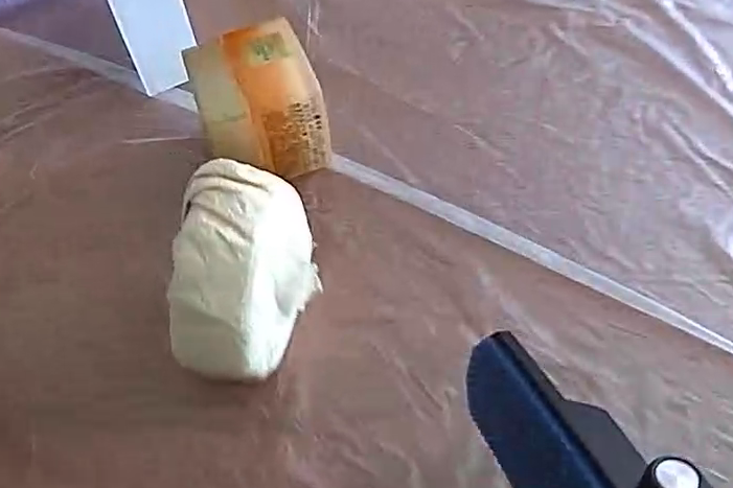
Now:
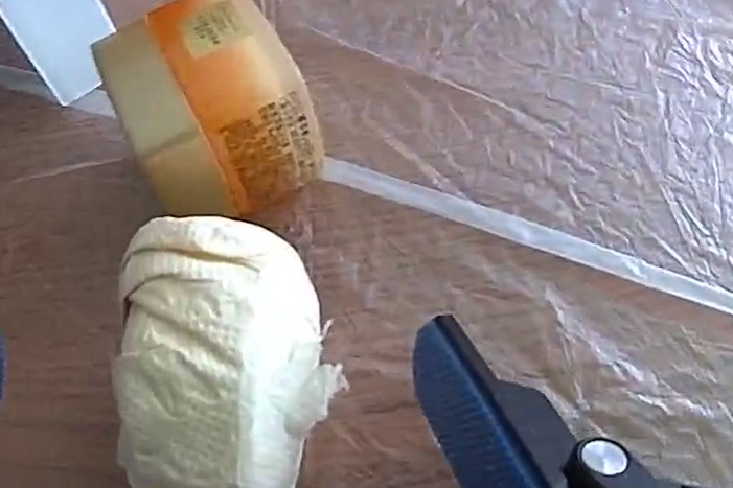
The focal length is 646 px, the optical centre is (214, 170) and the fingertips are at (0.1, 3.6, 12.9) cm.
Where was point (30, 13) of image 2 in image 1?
[135, 20]
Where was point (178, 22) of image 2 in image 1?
[242, 43]
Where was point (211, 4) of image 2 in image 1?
[267, 34]
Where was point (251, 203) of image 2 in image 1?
[277, 171]
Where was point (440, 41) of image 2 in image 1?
[431, 82]
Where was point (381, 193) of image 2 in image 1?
[367, 182]
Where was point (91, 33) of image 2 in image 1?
[182, 44]
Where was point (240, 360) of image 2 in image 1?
[253, 238]
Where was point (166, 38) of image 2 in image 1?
[233, 52]
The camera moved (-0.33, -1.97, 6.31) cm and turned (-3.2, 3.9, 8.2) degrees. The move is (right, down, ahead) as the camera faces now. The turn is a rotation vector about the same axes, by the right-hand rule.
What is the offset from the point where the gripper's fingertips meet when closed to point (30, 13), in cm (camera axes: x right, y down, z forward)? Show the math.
Same point in image 1: (135, 20)
Lens distortion: too large to triangulate
Depth ≈ 16.5 cm
Right of the camera ≈ -4.9 cm
Down from the camera ≈ -4.2 cm
From the fingertips = (right, down, depth) - fingertips = (-4.9, -4.2, 16.5) - (0.1, 3.6, 12.9) = (-5.0, -7.8, 3.6) cm
Is that point where the fingertips would close? no
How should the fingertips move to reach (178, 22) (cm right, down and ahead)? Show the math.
Same point in image 1: (242, 43)
Lens distortion: too large to triangulate
Depth ≈ 13.7 cm
Right of the camera = (x - centre x) * depth / focal length = (178 - 214) * 13.7 / 646 = -0.8 cm
Down from the camera = (y - centre y) * depth / focal length = (22 - 170) * 13.7 / 646 = -3.1 cm
From the fingertips = (right, down, depth) - fingertips = (-0.8, -3.1, 13.7) - (0.1, 3.6, 12.9) = (-0.9, -6.7, 0.8) cm
Is that point where the fingertips would close? no
